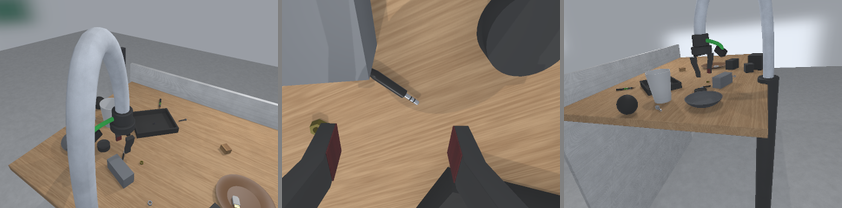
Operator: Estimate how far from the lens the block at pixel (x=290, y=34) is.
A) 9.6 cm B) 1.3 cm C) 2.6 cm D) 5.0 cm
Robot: A
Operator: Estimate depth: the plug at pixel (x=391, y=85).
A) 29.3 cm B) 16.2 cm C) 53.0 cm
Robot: B
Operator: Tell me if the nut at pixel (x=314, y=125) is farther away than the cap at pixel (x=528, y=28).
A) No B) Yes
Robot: B
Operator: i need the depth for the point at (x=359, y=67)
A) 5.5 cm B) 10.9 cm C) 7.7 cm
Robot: B
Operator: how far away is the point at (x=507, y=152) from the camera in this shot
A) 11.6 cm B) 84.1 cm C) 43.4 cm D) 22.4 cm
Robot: D
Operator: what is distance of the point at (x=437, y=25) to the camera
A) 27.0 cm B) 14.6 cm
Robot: B
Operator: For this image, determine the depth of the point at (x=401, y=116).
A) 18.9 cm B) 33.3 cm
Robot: A
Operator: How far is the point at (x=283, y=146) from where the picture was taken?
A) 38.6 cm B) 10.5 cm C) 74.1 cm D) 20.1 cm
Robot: D
